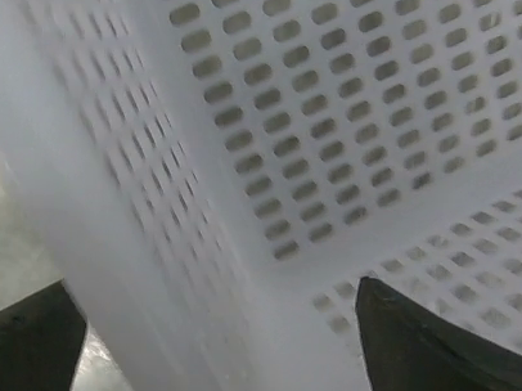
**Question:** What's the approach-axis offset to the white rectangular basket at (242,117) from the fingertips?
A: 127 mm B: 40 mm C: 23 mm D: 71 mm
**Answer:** D

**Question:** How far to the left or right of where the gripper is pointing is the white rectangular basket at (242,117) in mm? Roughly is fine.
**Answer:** Right by 6 mm

